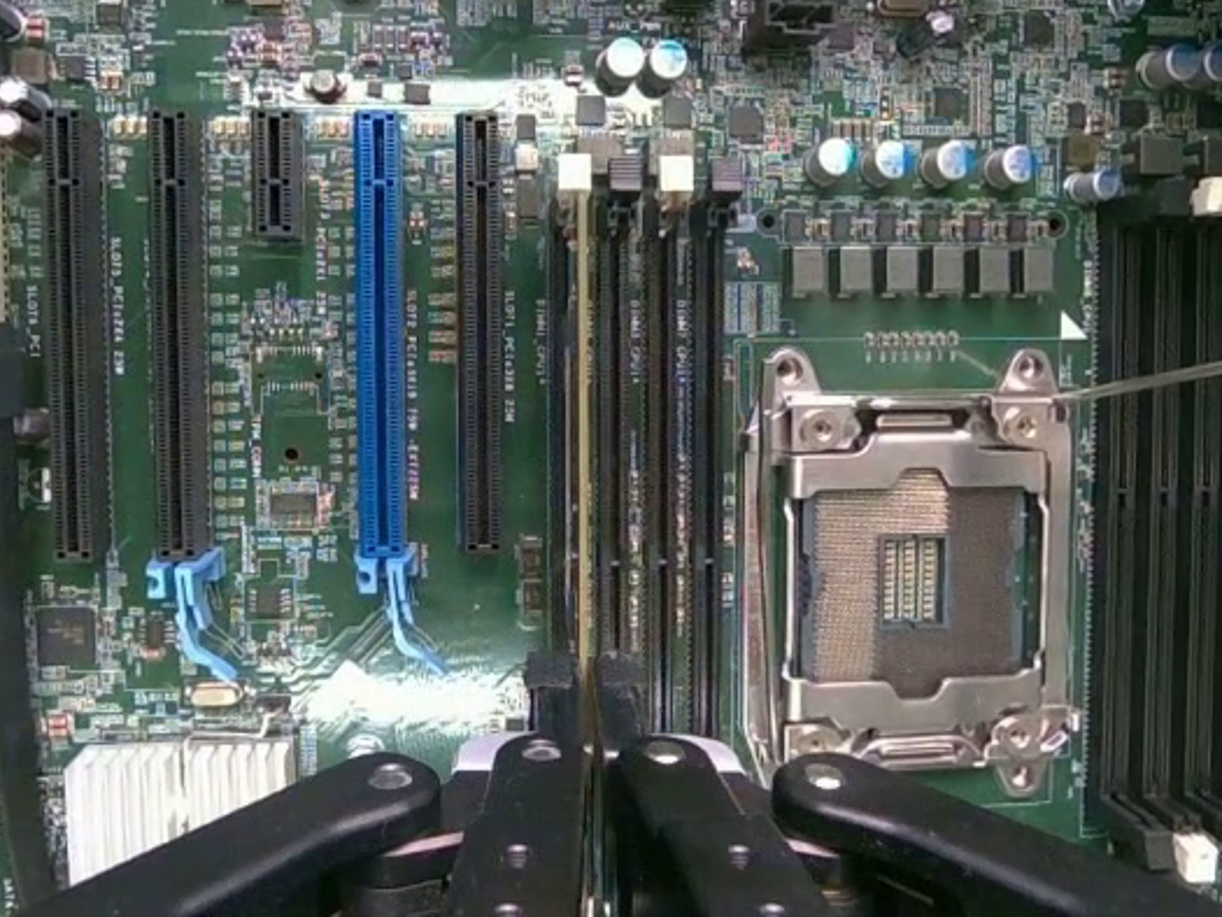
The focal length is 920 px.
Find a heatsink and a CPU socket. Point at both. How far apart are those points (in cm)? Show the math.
Heatsink: pixel (140, 794), depth ≈ 18.5 cm
CPU socket: pixel (906, 515), depth ≈ 20.3 cm
Offset in the image plane ≈ 17.2 cm
Depth offset = 20.3 - 18.5 = 1.8 cm
Total distance = √(offset in the image plane² + depth offset²) = √(17.2² + 1.8²) = 17.3 cm
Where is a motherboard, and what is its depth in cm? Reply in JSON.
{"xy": [487, 294], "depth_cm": 19.3}
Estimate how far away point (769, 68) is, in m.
0.200
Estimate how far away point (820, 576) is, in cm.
20.2
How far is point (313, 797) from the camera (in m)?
0.089
